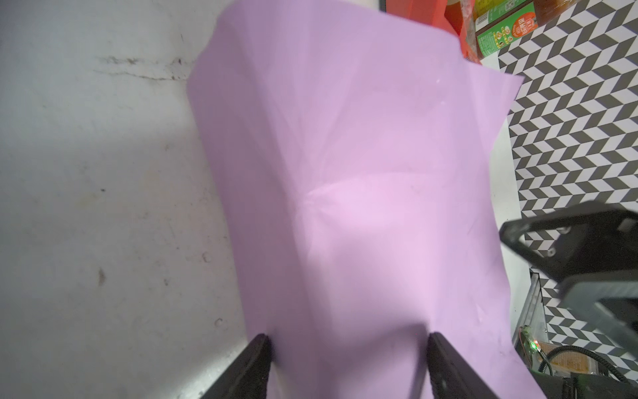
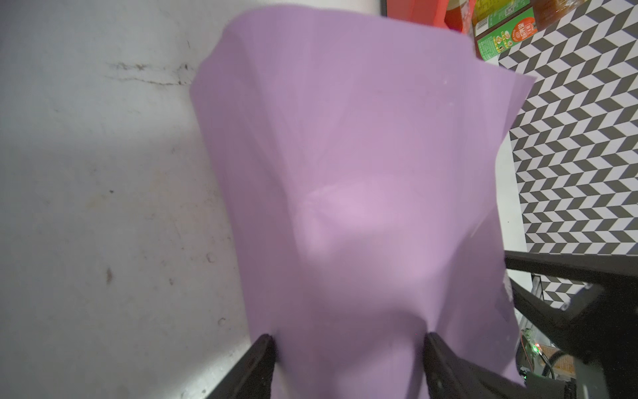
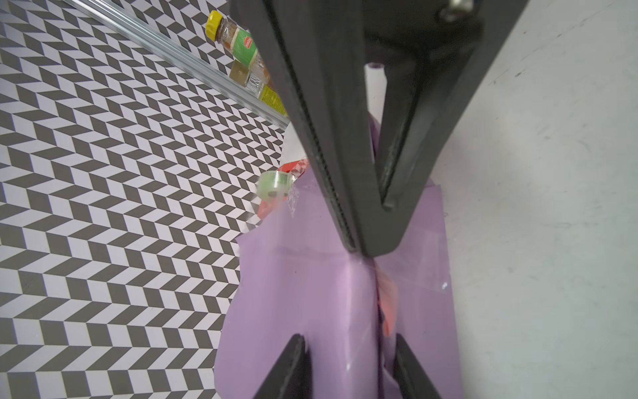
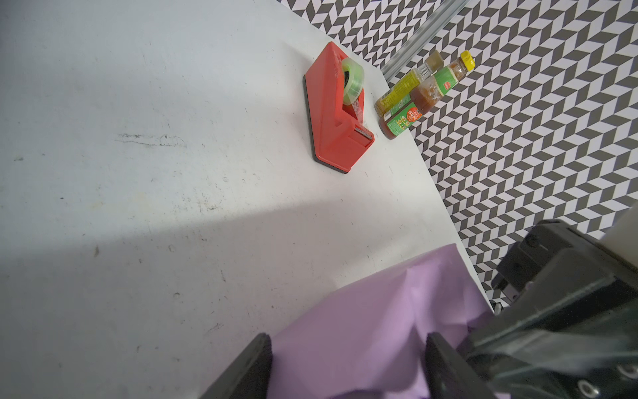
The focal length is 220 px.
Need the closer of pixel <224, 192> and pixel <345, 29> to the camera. pixel <224, 192>
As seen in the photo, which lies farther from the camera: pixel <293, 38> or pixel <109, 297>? pixel <293, 38>
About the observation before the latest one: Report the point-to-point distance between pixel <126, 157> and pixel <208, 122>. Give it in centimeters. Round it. 21
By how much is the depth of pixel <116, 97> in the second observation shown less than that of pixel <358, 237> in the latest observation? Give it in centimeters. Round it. 22
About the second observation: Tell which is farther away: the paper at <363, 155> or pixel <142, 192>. pixel <142, 192>
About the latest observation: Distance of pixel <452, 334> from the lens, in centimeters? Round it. 11
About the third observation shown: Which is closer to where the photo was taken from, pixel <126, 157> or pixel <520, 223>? pixel <520, 223>
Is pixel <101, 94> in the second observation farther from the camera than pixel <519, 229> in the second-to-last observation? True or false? False.
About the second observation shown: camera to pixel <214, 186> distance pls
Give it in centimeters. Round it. 11
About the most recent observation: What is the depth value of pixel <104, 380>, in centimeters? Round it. 11
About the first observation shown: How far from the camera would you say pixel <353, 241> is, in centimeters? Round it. 7
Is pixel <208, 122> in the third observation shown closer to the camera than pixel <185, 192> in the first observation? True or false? False.
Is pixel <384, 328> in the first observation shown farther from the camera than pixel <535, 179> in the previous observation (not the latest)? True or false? False.
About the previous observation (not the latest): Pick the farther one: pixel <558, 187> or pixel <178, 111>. pixel <178, 111>
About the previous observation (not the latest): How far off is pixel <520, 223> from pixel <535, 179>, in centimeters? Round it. 2
